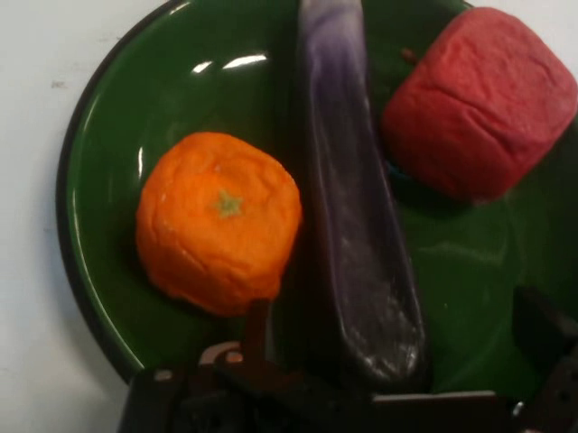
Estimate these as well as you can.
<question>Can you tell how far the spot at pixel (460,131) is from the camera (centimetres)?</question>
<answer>Somewhere near 20.2 centimeters.</answer>
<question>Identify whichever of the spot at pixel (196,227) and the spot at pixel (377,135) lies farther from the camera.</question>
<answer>That's the spot at pixel (377,135).</answer>
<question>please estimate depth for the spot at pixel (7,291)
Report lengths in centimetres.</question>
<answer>The depth is 20.8 centimeters.</answer>
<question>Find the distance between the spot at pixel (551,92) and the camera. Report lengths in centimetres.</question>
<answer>I'd estimate 20.2 centimeters.</answer>
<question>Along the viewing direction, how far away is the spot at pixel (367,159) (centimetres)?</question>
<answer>That's 20.9 centimeters.</answer>
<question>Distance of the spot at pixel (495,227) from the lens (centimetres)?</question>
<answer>It's roughly 24.8 centimeters from the lens.</answer>
